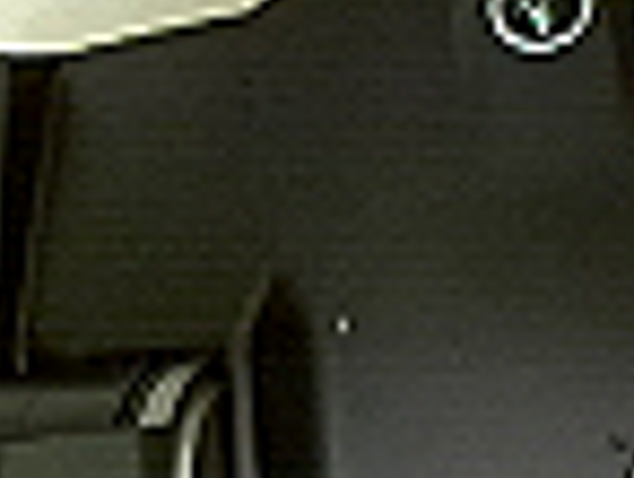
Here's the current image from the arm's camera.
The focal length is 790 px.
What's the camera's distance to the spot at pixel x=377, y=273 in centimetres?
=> Roughly 43.1 centimeters
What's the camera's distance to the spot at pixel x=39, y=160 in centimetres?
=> Roughly 56.5 centimeters
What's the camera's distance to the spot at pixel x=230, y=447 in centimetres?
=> Roughly 38.9 centimeters
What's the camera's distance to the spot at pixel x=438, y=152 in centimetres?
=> Roughly 43.6 centimeters
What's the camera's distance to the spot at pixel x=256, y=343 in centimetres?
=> Roughly 41.1 centimeters
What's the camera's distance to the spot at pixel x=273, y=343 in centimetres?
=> Roughly 43.5 centimeters
